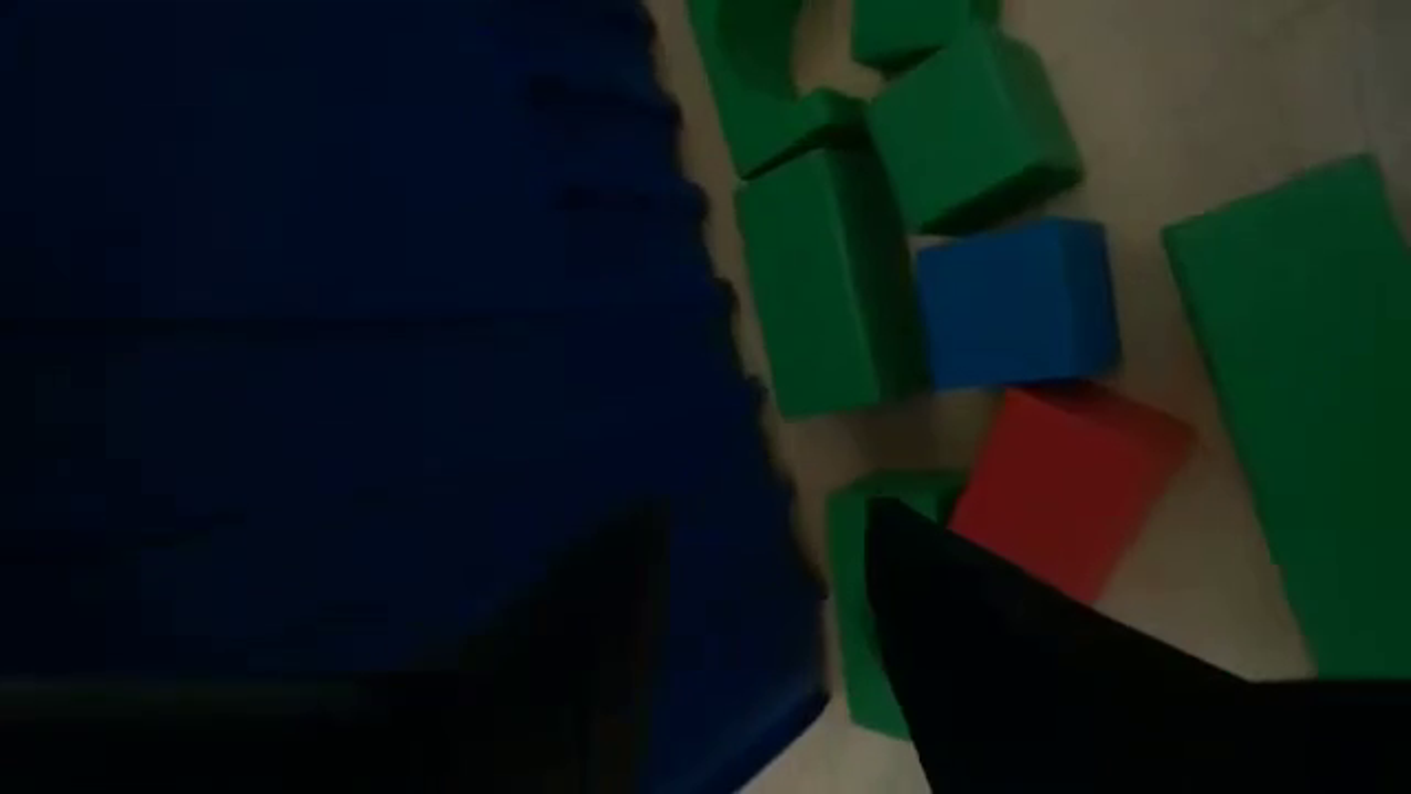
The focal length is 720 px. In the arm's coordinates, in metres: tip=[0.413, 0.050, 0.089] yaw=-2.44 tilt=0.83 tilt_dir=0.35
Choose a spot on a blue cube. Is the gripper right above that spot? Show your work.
Blue cube: pixel (1017, 283)
Spot straight below the gripper: (956, 475)
Gap right in the image ≈ 0.012 m
Gap up in the image ≈ 0.039 m
Image right, in the arm's axes = (cos(yaw), sin(yaw)) = (cos(-2.44), sin(-2.44)) = (-0.764, -0.645)
Image up, in the arm's axes = (-sin(yaw), cos(yaw)) = (0.645, -0.764)
Move = gap right * image right + gap up * image up = 0.012 * (-0.764, -0.645) + 0.039 * (0.645, -0.764) = (0.016, -0.038) m
Goal = tip + move = (0.413, 0.050) + (0.016, -0.038) = (0.429, 0.012) m
Distance to move = sqrt(0.016^2 + (-0.038)^2) = 0.041 m
Lined up (within 0.02 m)? 0.041 >= 0.02, so no
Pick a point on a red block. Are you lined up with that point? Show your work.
Red block: pixel (1085, 453)
Spot straight below the gripper: (956, 475)
Gap right in the image ≈ 0.026 m
Gap up in the image ≈ 0.007 m
Image right, in the arm's axes = (cos(yaw), sin(yaw)) = (cos(-2.44), sin(-2.44)) = (-0.764, -0.645)
Image up, in the arm's axes = (-sin(yaw), cos(yaw)) = (0.645, -0.764)
Move = gap right * image right + gap up * image up = 0.026 * (-0.764, -0.645) + 0.007 * (0.645, -0.764) = (-0.015, -0.022) m
Goal = tip + move = (0.413, 0.050) + (-0.015, -0.022) = (0.398, 0.028) m
Distance to move = sqrt((-0.015)^2 + (-0.022)^2) = 0.027 m
Lined up (within 0.02 m)? 0.027 >= 0.02, so no
